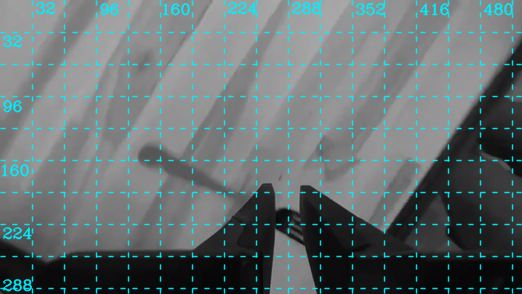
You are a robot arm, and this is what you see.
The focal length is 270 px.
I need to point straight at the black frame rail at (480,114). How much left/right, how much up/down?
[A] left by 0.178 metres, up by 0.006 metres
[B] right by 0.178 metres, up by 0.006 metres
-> B
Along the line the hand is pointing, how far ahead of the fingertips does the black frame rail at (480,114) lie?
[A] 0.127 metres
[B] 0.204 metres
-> A
